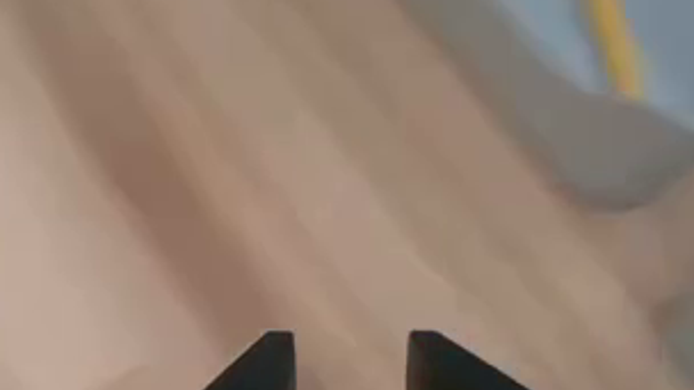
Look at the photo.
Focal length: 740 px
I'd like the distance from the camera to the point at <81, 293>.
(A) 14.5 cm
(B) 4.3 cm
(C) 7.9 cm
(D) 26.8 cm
D

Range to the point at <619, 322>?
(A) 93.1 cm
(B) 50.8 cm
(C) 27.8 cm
C

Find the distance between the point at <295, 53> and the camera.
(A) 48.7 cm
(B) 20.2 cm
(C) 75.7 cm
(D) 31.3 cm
D

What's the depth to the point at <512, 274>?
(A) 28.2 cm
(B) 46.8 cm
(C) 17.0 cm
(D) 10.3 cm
A

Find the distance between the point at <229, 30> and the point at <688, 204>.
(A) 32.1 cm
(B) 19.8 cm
B

